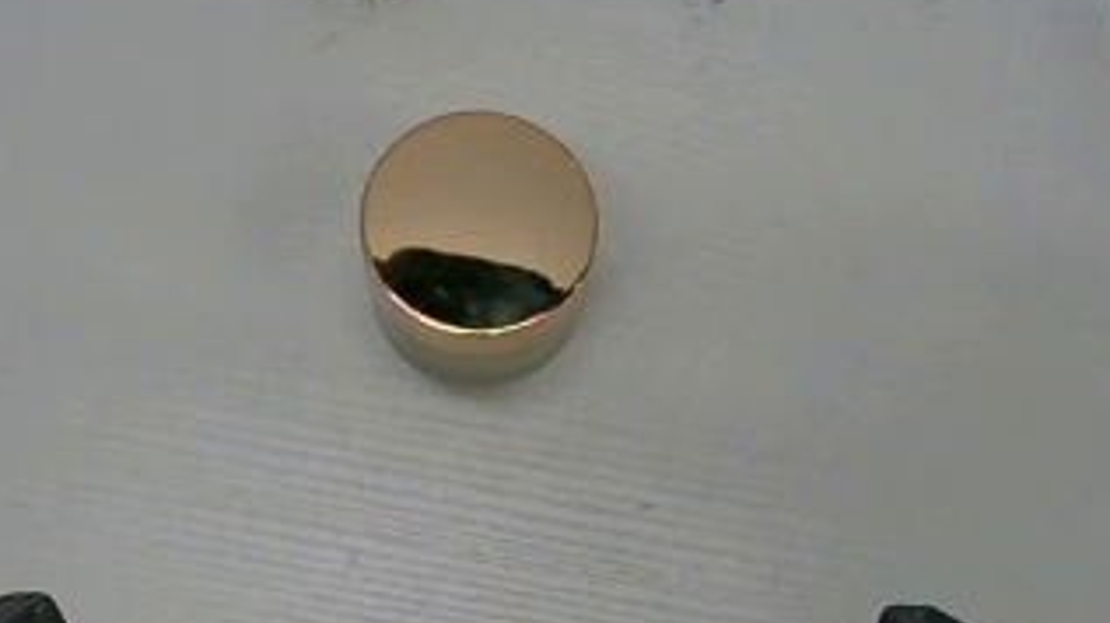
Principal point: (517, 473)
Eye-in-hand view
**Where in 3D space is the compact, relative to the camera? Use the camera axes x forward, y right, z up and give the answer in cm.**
(30.9, -0.8, 5.2)

